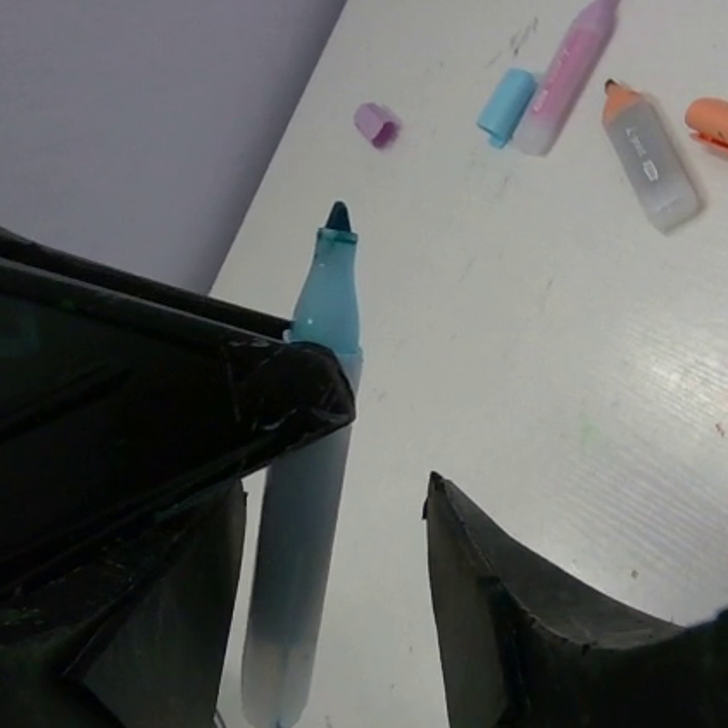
- Would tapping the pink pen at pixel x=587, y=38 from the right move it closer to the middle of the image?
- yes
- If the items were listed from top to bottom as they appear in the image, would the light blue pen at pixel x=302, y=490 come after the pink pen at pixel x=587, y=38?
- yes
- In a y-up frame laid over the photo, is the y component of the offset vector from the light blue pen at pixel x=302, y=490 toward the blue cap at pixel x=506, y=107 positive or negative?
- positive
- Assuming they are the same real size, which would fill less of this camera's frame, the light blue pen at pixel x=302, y=490 or the orange cap at pixel x=725, y=125?
- the orange cap
- Cropping steadily from the right border, which object starts losing pixels first: the lilac pen cap at pixel x=375, y=121 or the orange cap at pixel x=725, y=125?
- the orange cap
- Quick one: tapping the pink pen at pixel x=587, y=38 to move it farther from the lilac pen cap at pixel x=375, y=121. right or left side, as seen in the image?
- left
